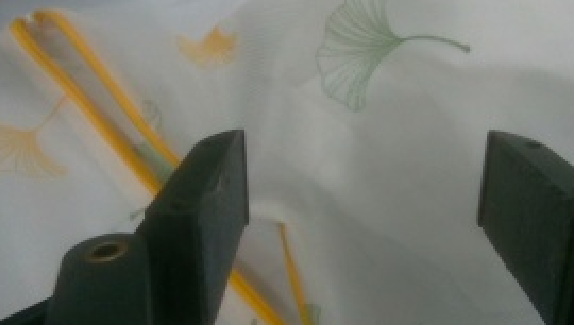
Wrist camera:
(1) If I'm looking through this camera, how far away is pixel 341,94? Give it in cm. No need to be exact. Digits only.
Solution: 18
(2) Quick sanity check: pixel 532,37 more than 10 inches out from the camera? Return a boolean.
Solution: False
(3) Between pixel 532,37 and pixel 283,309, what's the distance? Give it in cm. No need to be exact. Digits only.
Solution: 14
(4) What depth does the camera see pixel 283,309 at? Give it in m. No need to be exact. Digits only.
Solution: 0.18
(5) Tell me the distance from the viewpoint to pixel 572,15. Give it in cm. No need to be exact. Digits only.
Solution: 15
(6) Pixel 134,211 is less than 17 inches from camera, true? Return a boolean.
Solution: True
